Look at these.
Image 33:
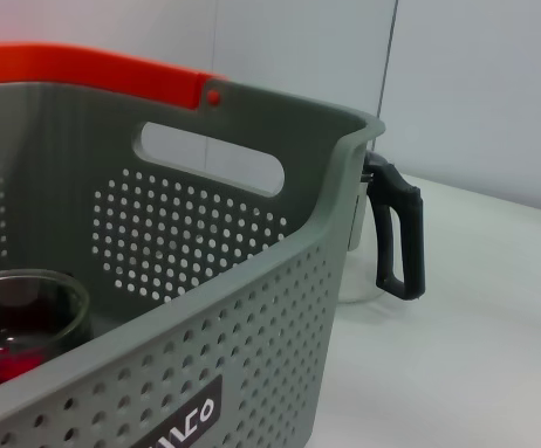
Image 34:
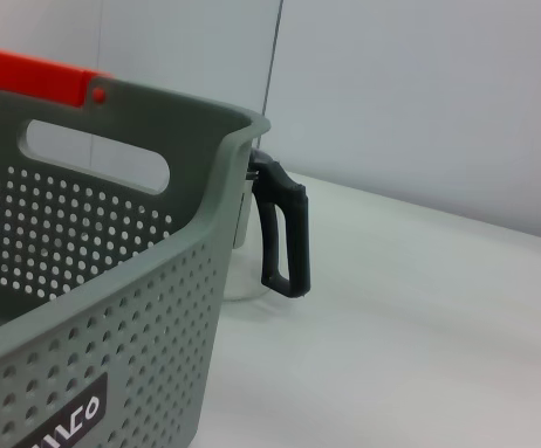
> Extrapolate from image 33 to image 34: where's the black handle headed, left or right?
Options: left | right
left
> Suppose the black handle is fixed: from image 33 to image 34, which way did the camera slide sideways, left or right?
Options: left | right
right
